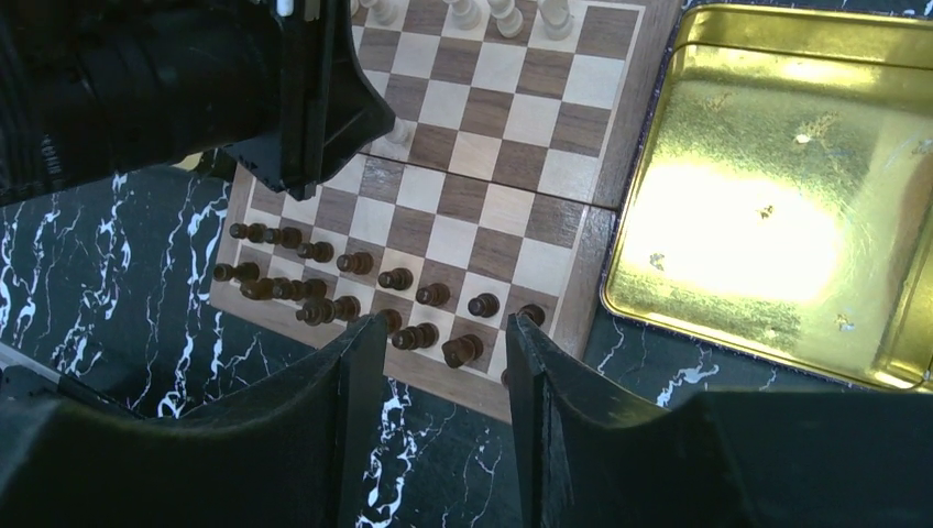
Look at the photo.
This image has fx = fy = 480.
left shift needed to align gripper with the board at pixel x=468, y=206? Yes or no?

No

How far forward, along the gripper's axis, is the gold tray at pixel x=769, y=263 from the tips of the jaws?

In the pointing direction, the distance still to close between the jaws and the gold tray is 9.2cm.

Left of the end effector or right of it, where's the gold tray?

To grasp the gold tray, the jaws have to slide right.

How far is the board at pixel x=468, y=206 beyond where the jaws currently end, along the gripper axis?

In the pointing direction, the distance still to close between the jaws and the board at pixel x=468, y=206 is 14.7cm.

